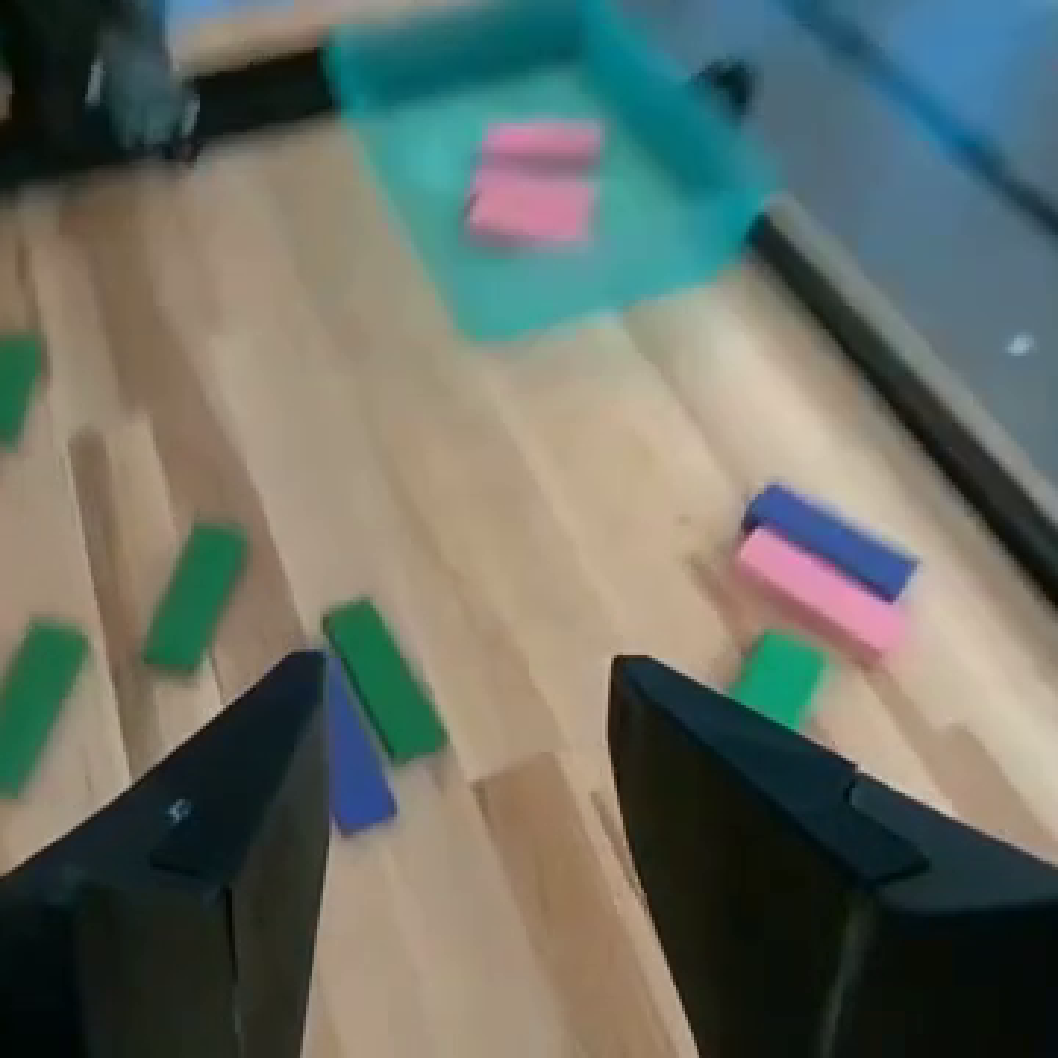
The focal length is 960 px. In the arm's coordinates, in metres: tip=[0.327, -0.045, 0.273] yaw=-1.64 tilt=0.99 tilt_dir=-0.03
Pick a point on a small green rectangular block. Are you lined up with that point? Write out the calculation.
Small green rectangular block: pixel (783, 671)
Going straight down, the gripper lands at: (477, 1051)
Gap right in the picture: about 0.134 m
Gap up in the picture: about 0.141 m
Picture right, in the arm's axes = (cos(yaw), sin(yaw)) = (cos(-1.64), sin(-1.64)) = (-0.069, -0.998)
Picture up, in the arm's axes = (-sin(yaw), cos(yaw)) = (0.998, -0.069)
Move = gap right * picture right + gap up * picture up = 0.134 * (-0.069, -0.998) + 0.141 * (0.998, -0.069) = (0.131, -0.143) m
New position = tip + move = (0.327, -0.045) + (0.131, -0.143) = (0.458, -0.188) m
Length of the move = sqrt(0.131^2 + (-0.143)^2) = 0.194 m
Lined up (within 0.02 m)? 0.194 >= 0.02, so no
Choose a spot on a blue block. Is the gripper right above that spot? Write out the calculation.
Blue block: pixel (783, 512)
Going straight down, the gripper lands at: (477, 1051)
Gap right in the picture: about 0.150 m
Gap up in the picture: about 0.221 m
Picture right, in the arm's axes = (cos(yaw), sin(yaw)) = (cos(-1.64), sin(-1.64)) = (-0.069, -0.998)
Picture up, in the arm's axes = (-sin(yaw), cos(yaw)) = (0.998, -0.069)
Move = gap right * picture right + gap up * picture up = 0.150 * (-0.069, -0.998) + 0.221 * (0.998, -0.069) = (0.210, -0.165) m
New position = tip + move = (0.327, -0.045) + (0.210, -0.165) = (0.537, -0.210) m
Length of the move = sqrt(0.210^2 + (-0.165)^2) = 0.267 m
Lined up (within 0.02 m)? 0.267 >= 0.02, so no
